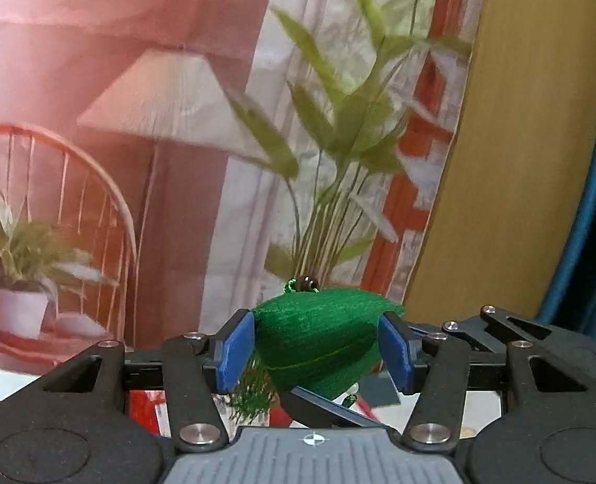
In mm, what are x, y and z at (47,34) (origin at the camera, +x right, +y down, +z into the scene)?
(-367, -292, 418)

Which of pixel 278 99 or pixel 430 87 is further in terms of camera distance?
pixel 430 87

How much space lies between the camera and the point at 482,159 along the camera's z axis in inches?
27.19

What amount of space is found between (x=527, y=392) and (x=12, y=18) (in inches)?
26.50

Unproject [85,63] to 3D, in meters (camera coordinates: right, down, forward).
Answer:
(-0.307, -0.249, 0.455)

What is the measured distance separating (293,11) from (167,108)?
23.8 cm

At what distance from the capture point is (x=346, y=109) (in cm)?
60.2

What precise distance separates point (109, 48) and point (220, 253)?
36.7cm

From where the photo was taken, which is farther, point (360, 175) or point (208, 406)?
point (360, 175)

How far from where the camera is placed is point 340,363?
15.5 centimetres

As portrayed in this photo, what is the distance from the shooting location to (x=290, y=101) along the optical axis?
1.869 ft

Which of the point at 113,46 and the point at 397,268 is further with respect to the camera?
the point at 397,268

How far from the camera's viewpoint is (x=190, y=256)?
616mm

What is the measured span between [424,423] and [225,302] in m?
0.629

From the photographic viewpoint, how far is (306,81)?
0.565 m

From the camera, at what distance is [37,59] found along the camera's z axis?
42.6 cm

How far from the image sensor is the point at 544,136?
0.638 meters

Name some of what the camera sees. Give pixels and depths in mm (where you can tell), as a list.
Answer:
- printed fabric backdrop [113,57]: 465 mm
- plump green knitted fabric sachet [322,352]: 151 mm
- red cardboard box [147,406]
